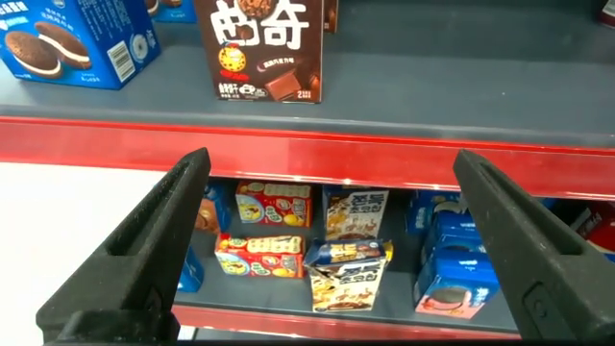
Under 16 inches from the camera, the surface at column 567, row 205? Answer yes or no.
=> no
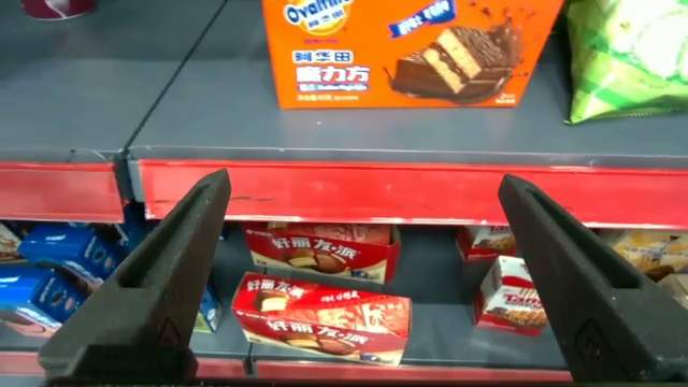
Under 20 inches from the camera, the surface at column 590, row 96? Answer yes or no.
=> yes
